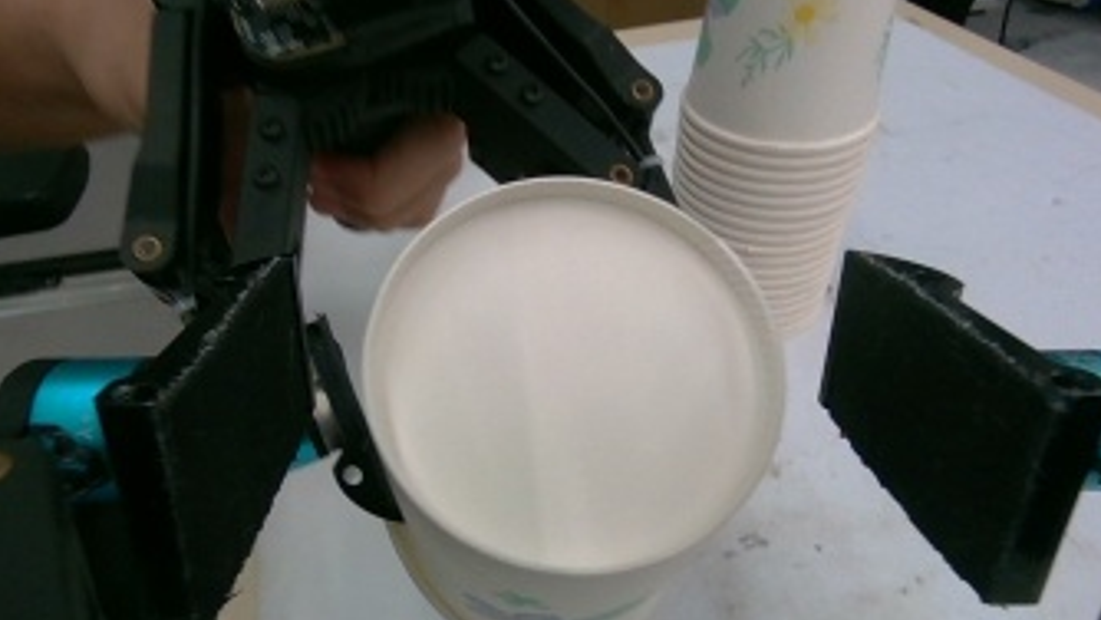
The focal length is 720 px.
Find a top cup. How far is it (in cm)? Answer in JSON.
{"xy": [799, 11], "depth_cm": 22.1}
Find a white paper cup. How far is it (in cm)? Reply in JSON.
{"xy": [575, 357], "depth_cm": 9.0}
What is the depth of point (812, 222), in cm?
27.0
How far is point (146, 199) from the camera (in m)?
0.133
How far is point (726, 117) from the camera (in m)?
0.250
